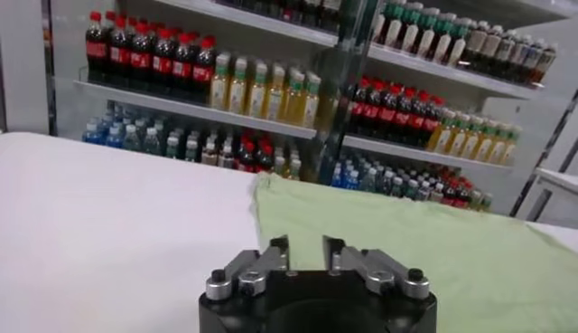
Could you estimate how far the point at 514,104 is from the camera, in millimetres? 1461 mm
How far back from the lens is the point at 325,47, in millimetres? 1305 mm
What is the distance between the camera and the green fabric at 406,244, in millimetres? 400 mm
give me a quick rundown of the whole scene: The gripper is at the bottom of the frame, facing a white surface with a pale green cloth spread over its right side. Behind it are shelves lined with bottles, including dark ones with red caps and yellowish ones. Nothing is held between the fingers.
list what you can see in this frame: A white tabletop, a light green cloth, shelves of bottled drinks and the gripper's two fingers.
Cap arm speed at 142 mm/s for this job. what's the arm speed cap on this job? The arm speed is capped at 142 mm/s.
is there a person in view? No, nobody in view.
